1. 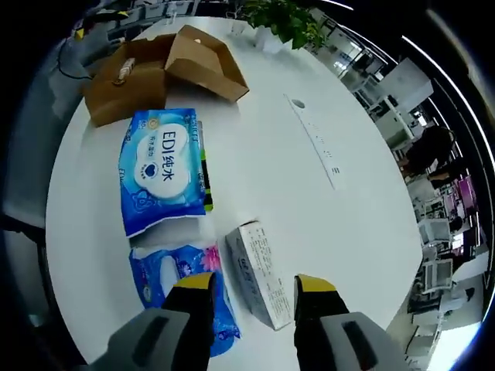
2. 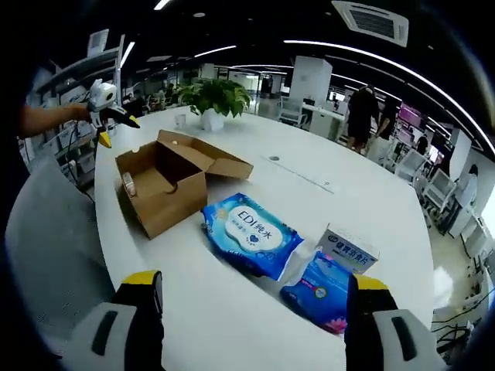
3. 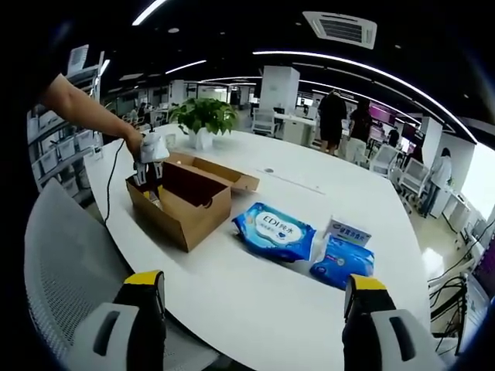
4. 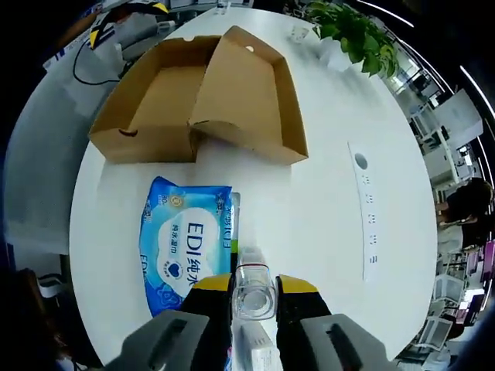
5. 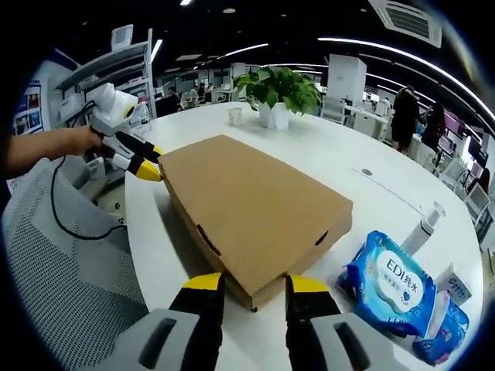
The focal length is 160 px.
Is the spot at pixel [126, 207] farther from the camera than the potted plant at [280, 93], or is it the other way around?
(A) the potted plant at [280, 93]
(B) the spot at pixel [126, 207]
(A) the potted plant at [280, 93]

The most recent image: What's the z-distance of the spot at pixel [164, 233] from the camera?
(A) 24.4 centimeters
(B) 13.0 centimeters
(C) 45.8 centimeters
(A) 24.4 centimeters

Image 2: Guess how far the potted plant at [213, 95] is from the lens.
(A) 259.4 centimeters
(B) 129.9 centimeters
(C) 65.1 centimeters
(C) 65.1 centimeters

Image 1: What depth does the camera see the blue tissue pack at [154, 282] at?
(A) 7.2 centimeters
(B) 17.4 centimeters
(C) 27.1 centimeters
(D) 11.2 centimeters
(D) 11.2 centimeters

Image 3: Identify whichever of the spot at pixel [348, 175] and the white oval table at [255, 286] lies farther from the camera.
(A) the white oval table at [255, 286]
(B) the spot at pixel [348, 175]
(B) the spot at pixel [348, 175]

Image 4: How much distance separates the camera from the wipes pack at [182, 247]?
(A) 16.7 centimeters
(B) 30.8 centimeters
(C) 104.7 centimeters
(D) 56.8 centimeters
(A) 16.7 centimeters

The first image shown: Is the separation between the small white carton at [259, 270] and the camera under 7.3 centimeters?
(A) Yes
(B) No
(B) No

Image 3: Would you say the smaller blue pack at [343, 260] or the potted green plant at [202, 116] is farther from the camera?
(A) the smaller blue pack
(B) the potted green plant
(B) the potted green plant

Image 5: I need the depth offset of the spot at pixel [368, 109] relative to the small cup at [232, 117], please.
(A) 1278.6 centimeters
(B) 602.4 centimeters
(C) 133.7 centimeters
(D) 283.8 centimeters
(D) 283.8 centimeters

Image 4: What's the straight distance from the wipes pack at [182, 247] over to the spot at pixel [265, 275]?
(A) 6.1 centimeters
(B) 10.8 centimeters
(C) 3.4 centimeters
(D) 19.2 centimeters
(B) 10.8 centimeters

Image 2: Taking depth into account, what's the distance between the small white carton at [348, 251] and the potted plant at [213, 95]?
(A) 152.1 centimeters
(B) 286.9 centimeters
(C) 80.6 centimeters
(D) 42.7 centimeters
(C) 80.6 centimeters

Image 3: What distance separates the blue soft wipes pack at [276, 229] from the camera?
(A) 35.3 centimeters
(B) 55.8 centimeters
(A) 35.3 centimeters

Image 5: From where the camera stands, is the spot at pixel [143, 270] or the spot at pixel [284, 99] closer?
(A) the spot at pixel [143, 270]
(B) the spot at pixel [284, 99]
(A) the spot at pixel [143, 270]

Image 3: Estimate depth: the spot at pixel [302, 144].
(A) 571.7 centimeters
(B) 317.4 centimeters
(B) 317.4 centimeters

